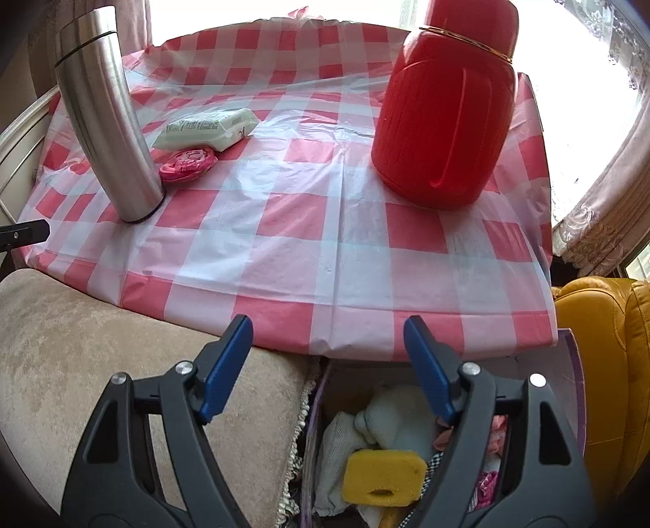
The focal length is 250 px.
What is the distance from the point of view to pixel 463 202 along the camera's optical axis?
0.23 m

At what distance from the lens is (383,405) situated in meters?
0.18

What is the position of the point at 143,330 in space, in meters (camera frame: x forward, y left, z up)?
(0.132, 0.128, -0.054)

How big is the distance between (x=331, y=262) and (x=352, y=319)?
0.154 ft

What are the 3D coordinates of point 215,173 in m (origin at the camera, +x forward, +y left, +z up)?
(0.252, 0.128, 0.090)

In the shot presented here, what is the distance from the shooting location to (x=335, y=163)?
0.27 meters

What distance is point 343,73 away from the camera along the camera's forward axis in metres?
0.45

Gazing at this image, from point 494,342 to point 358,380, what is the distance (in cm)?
12.4

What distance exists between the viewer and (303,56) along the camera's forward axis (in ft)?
1.45

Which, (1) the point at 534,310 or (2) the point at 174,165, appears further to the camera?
(2) the point at 174,165

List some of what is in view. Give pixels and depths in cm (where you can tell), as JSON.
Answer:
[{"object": "tissue pack", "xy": [207, 128], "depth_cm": 23.4}, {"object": "open box", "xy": [569, 365]}, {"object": "yellow sponge", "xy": [382, 475]}]

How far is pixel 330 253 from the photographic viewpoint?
0.643 feet

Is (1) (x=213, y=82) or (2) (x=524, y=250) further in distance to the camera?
(1) (x=213, y=82)

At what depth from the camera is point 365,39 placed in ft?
1.32

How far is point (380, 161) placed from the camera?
0.794 ft

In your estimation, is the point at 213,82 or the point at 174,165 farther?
the point at 213,82

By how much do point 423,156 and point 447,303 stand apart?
123mm
